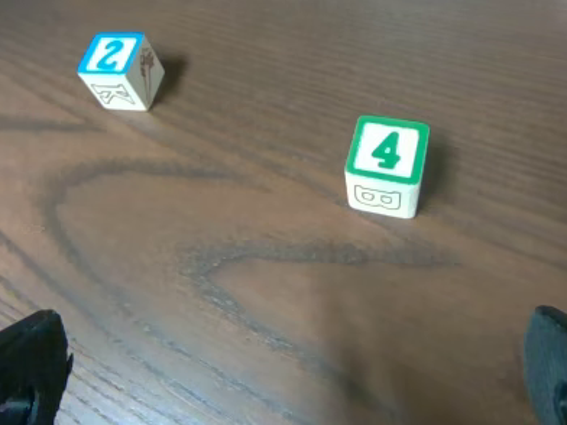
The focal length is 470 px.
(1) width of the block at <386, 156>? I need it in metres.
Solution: Around 0.029 metres across.
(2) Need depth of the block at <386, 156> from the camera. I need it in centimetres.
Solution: Close to 18.7 centimetres.
